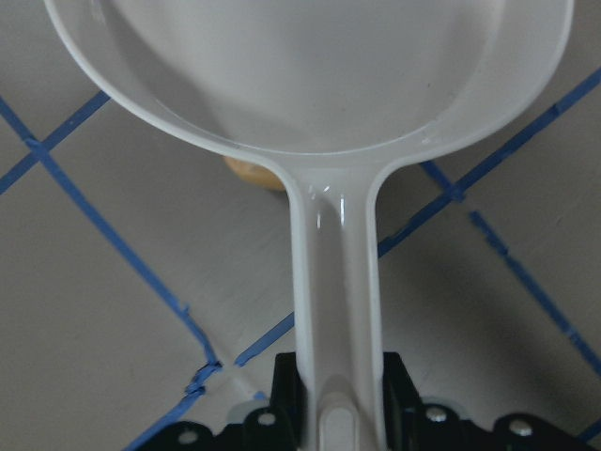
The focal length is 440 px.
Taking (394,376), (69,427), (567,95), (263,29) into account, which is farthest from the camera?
(69,427)

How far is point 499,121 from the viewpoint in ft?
0.539

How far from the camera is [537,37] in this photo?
7.09 inches

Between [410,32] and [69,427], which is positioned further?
[69,427]

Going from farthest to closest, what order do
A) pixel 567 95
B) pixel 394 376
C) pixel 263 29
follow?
pixel 567 95 → pixel 263 29 → pixel 394 376

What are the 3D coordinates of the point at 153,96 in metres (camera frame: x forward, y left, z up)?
(0.194, 0.067, 0.058)

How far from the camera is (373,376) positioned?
13.9 cm

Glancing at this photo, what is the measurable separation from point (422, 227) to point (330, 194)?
22.4 cm

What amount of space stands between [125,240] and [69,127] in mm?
101

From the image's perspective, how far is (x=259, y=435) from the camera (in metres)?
0.106

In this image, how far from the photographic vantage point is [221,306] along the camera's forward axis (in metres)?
0.365

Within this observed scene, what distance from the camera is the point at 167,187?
1.170 ft

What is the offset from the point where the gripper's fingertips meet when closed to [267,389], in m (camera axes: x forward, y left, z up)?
(0.210, 0.043, -0.080)

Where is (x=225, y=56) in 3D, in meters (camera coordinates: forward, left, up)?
(0.212, 0.037, 0.083)

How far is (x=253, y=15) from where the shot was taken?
0.212 meters

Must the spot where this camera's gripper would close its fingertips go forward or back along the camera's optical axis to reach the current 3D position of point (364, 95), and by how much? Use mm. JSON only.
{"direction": "forward", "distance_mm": 59}

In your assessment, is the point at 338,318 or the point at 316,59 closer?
the point at 338,318

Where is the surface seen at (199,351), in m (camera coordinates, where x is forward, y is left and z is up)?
(0.367, 0.087, -0.105)

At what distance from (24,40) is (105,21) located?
8.59 inches

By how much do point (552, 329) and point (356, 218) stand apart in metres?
0.300

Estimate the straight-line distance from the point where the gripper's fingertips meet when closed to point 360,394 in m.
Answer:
0.022

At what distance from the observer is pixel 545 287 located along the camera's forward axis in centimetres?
36.1

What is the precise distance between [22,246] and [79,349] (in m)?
0.098

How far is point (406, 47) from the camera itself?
8.63 inches

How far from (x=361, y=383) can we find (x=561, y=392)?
0.316 meters

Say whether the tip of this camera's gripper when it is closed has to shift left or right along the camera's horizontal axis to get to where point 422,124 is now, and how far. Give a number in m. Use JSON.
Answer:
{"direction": "right", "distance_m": 0.046}
